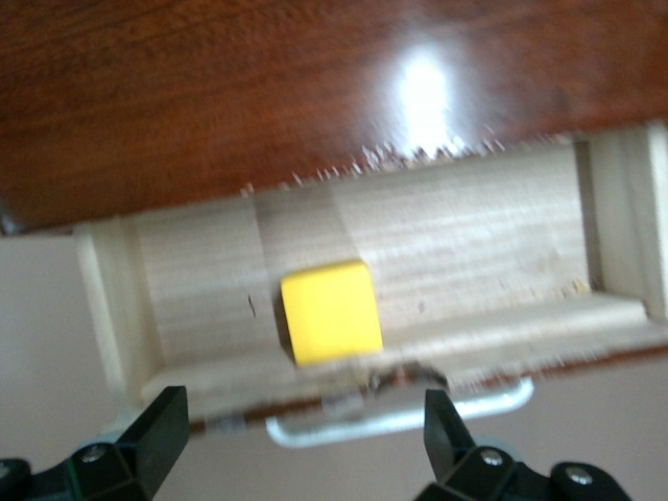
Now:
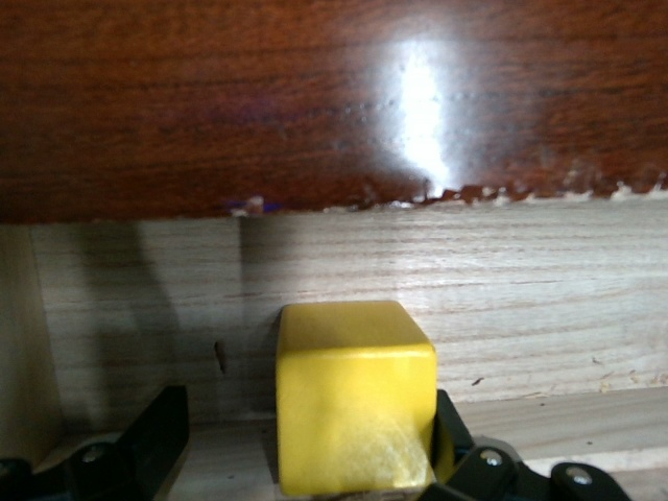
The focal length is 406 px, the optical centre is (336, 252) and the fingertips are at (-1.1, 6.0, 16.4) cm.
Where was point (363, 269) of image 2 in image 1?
[334, 240]
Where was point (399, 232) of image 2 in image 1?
[352, 213]
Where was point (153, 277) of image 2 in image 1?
[208, 259]
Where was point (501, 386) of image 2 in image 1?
[440, 311]
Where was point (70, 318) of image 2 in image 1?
[162, 290]
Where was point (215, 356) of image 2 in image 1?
[249, 306]
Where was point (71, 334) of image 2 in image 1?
[164, 300]
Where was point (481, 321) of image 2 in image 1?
[416, 265]
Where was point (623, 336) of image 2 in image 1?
[518, 265]
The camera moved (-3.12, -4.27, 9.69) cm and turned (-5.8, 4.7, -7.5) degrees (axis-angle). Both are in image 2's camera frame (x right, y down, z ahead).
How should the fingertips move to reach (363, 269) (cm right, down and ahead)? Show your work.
Same point in image 1: (334, 240)
Lens distortion: small
Without the rotation = (334, 240) rotated by (5.8, -4.7, 7.5) degrees = (305, 196)
Disparity in y = 196 - 269 = -73 px
Pixels from centre = 196 - 252 = -56 px
Depth = (focal length * move down - pixels from centre * move ahead) / disparity = (406 * (-4.27) - (-56) * 9.69) / (-73) = (-1733.62 - (-542.64)) / (-73) = -1190.98 / (-73) = 16.3 cm
Right of the camera = (x - centre x) * depth / focal length = (363 - 336) * 16.3 / 406 = 1.1 cm
Down from the camera = (y - centre y) * depth / focal length = (269 - 252) * 16.3 / 406 = 0.7 cm
Offset = (right, down, depth) - fingertips = (1.1, 0.7, 16.3) - (-1.1, 6.0, 16.4) = (2.2, -5.3, -0.1) cm
Between the fingers? no
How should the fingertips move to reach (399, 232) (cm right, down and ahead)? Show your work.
Same point in image 1: (352, 213)
Lens distortion: small
Without the rotation = (352, 213) rotated by (5.8, -4.7, 7.5) degrees = (326, 171)
Disparity in x = 326 - 399 = -73 px
Pixels from centre = 326 - 336 = -10 px
Depth = (focal length * move right - pixels from centre * move ahead) / disparity = (406 * (-3.12) - (-10) * 9.69) / (-73) = (-1266.72 - (-96.9)) / (-73) = -1169.82 / (-73) = 16.0 cm
Right of the camera = (x - centre x) * depth / focal length = (399 - 336) * 16.0 / 406 = 2.5 cm
Down from the camera = (y - centre y) * depth / focal length = (232 - 252) * 16.0 / 406 = -0.8 cm
Offset = (right, down, depth) - fingertips = (2.5, -0.8, 16.0) - (-1.1, 6.0, 16.4) = (3.6, -6.8, -0.4) cm
Between the fingers? no
